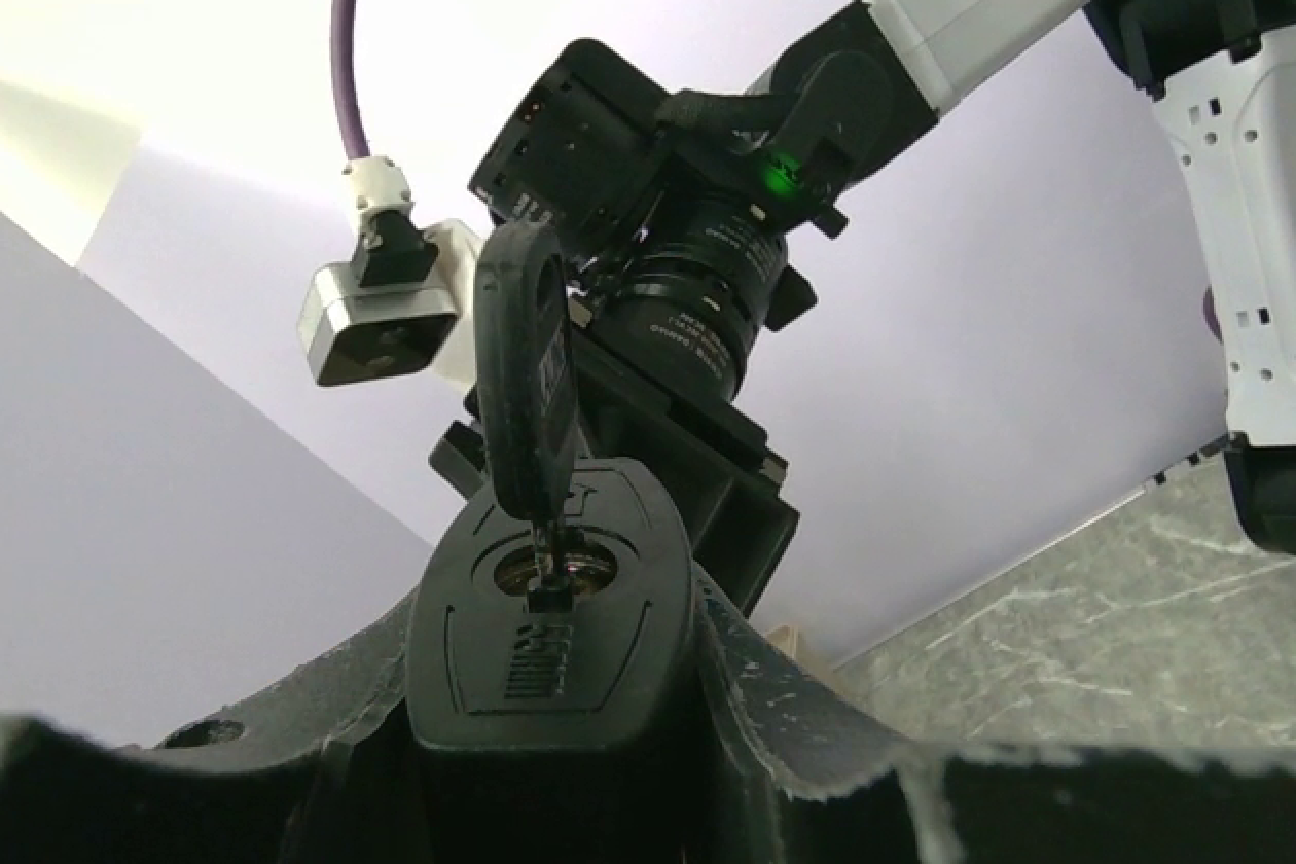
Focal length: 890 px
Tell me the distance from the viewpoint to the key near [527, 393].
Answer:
Approx. 3.4 inches.
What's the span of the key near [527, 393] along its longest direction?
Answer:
Approx. 1.6 inches.
